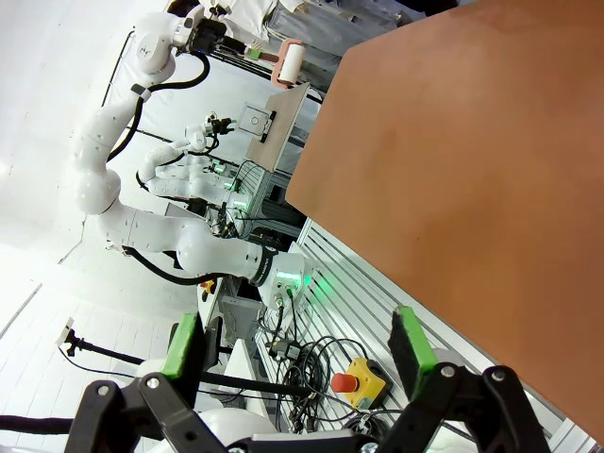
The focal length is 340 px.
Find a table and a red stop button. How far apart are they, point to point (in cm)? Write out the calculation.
Table: at (473, 150), depth ~ 48.9 cm
Red stop button: at (347, 381), depth ~ 58.9 cm
Offset in the image plane ~ 44.9 cm
Depth offset = 58.9 - 48.9 = 10.0 cm
Total distance = sqrt(offset in the image plane**2 + depth offset**2) = sqrt(44.9**2 + 10.0**2) = 46.0 cm
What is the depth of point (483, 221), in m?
0.436
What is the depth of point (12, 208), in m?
2.918
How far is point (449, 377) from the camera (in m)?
0.094
